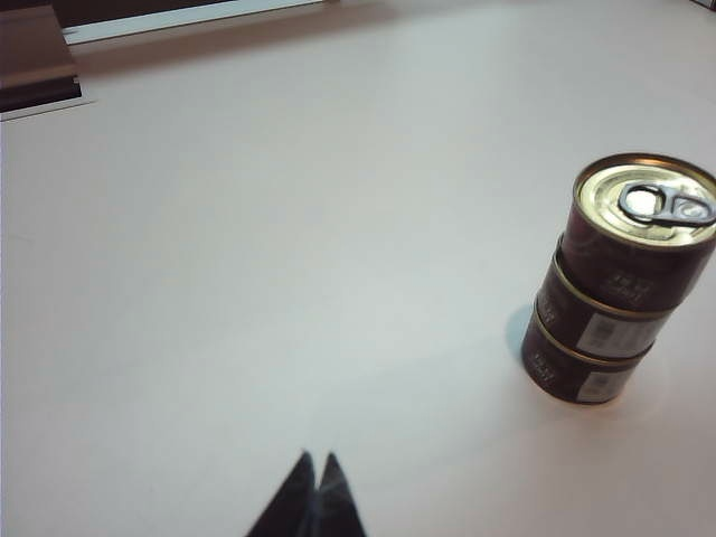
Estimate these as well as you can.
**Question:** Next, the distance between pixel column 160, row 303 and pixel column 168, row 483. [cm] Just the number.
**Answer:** 10.8

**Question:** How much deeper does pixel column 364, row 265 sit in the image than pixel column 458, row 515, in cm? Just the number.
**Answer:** 10.4

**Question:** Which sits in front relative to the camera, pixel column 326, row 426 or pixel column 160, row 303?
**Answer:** pixel column 326, row 426

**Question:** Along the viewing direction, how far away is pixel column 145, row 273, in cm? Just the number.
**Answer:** 31.0

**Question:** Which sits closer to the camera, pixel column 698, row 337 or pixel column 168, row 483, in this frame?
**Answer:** pixel column 168, row 483

